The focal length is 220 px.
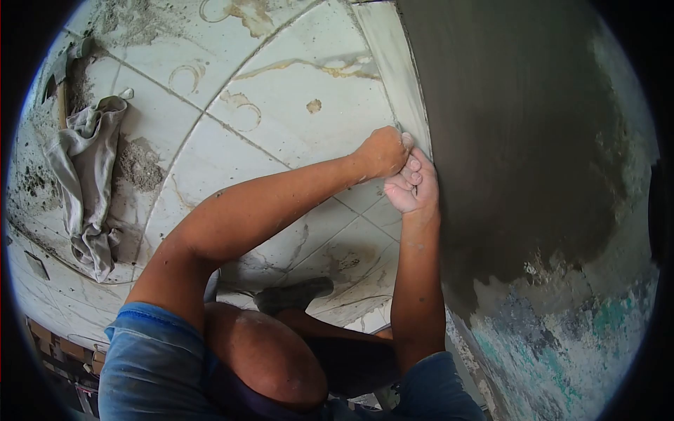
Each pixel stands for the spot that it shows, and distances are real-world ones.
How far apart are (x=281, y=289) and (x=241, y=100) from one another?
580 mm

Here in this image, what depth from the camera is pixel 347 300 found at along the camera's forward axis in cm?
108.2

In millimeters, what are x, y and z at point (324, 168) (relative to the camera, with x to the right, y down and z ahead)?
(-14, -53, 242)

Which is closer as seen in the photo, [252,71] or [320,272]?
[252,71]

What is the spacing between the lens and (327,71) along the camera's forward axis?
0.237 metres

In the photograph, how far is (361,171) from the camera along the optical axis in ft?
0.836

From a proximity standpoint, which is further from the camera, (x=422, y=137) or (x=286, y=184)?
(x=422, y=137)

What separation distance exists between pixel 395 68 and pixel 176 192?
1.178ft

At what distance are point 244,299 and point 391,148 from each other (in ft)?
2.092

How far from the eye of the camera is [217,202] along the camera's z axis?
0.196 m

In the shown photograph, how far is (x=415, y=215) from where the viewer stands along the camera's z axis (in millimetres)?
301

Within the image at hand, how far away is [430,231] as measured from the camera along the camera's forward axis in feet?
0.974

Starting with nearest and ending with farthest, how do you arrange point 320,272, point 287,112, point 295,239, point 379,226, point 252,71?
1. point 252,71
2. point 287,112
3. point 295,239
4. point 379,226
5. point 320,272

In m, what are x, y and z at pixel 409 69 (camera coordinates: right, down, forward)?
(0.081, -0.163, 0.192)

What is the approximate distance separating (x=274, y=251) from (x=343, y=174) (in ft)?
1.033

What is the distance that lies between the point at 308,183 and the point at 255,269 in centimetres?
37.0

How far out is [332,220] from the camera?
0.495 meters

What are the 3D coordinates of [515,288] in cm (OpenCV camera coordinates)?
(26.4, 10.9, 22.4)

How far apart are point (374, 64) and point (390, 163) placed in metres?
0.149

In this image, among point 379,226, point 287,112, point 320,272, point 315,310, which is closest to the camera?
point 287,112

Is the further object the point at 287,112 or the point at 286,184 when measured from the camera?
the point at 287,112

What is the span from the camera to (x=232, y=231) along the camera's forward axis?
0.200 meters

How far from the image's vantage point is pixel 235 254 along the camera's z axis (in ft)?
0.718
